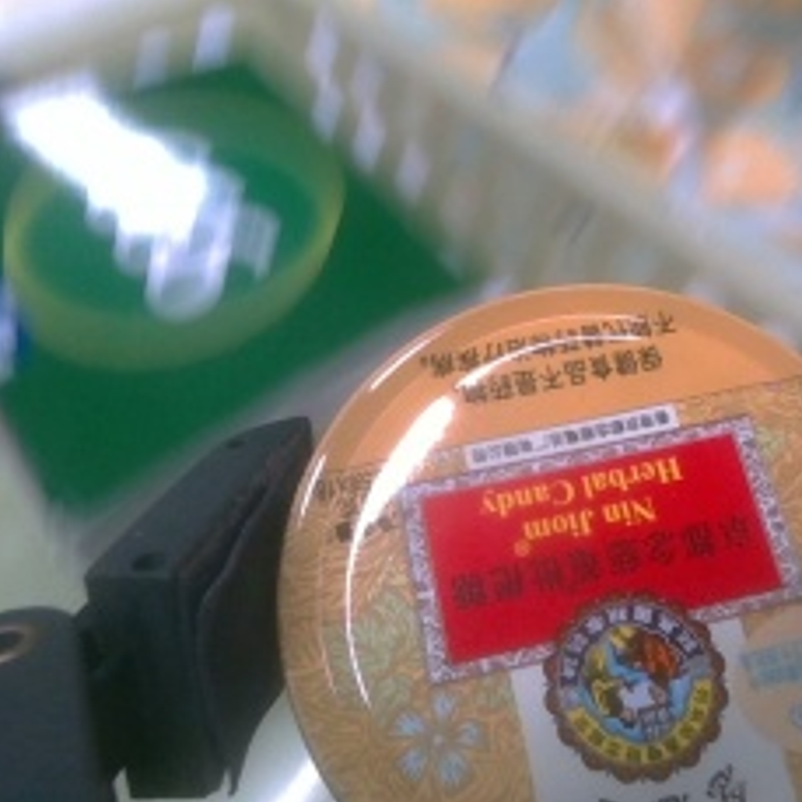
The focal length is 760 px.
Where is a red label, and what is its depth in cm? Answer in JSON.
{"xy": [635, 523], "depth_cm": 6.6}
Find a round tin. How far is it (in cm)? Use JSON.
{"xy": [604, 597], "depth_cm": 6.3}
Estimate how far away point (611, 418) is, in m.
0.069
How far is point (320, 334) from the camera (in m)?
0.117
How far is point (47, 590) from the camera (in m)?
0.170
